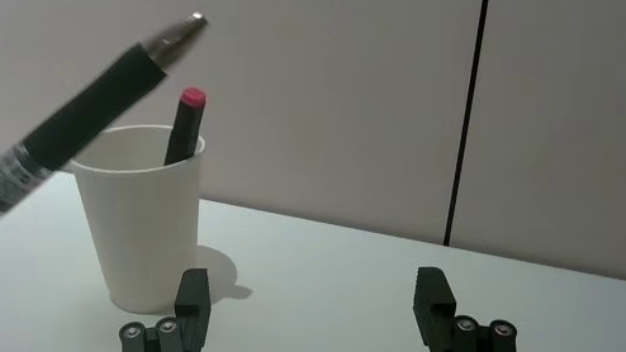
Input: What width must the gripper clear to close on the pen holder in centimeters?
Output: 6.9 centimetres.
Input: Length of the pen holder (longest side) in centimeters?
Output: 12.8 centimetres.
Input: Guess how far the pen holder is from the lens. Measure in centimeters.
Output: 29.5 centimetres.
